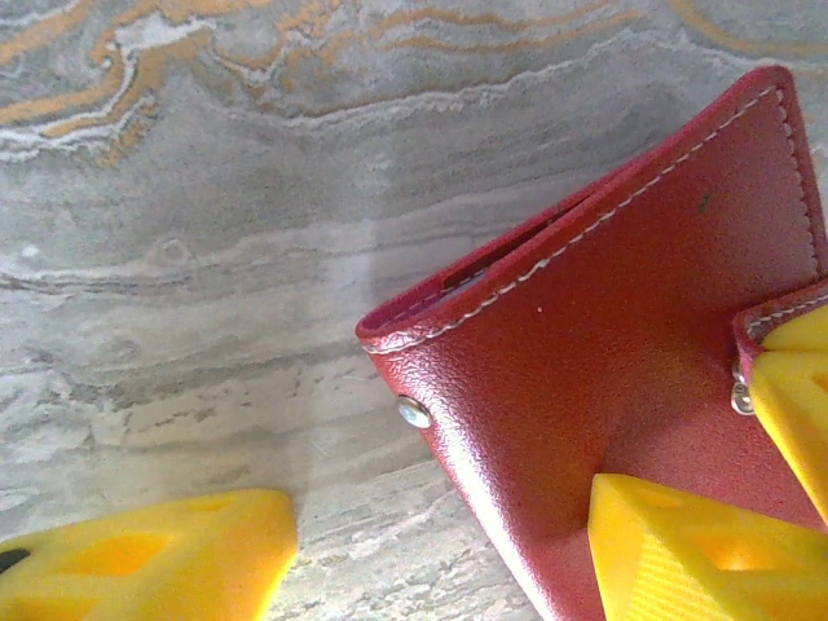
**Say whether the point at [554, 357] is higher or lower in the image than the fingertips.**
Higher.

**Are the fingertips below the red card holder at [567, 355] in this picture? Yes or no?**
Yes.

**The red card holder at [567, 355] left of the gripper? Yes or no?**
No.

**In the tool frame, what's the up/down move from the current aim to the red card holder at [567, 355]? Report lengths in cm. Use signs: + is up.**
3.1

